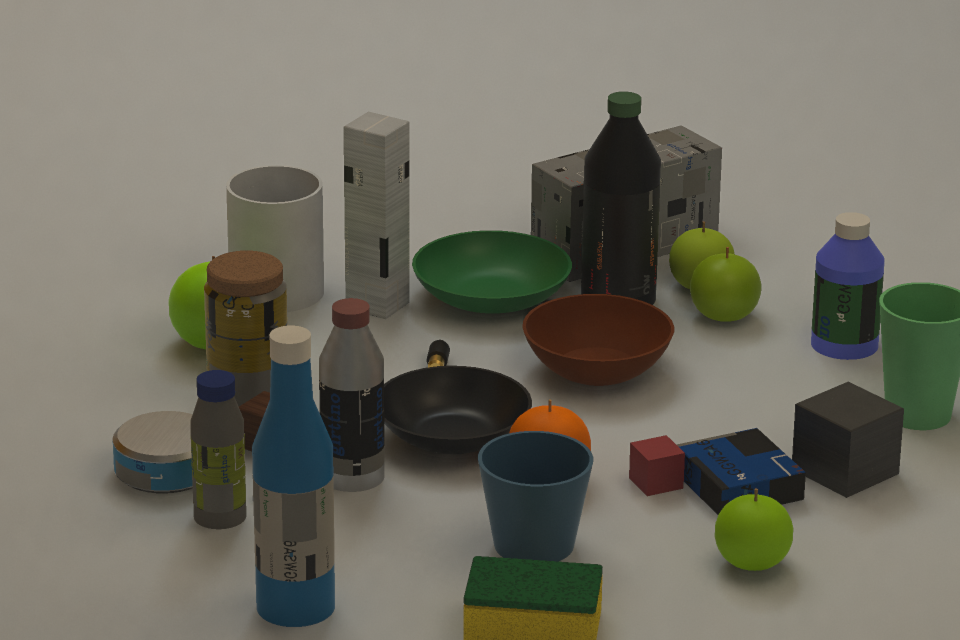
distance the bottle seen at (848,291) to the spot at (258,388): 0.5 m
the spot at (929,376) z-depth: 2.6 m
range to the bottle seen at (848,291): 2.7 m
closer to viewer the sponge seen at (532,600) vs the spot at (345,293): The sponge seen at (532,600)
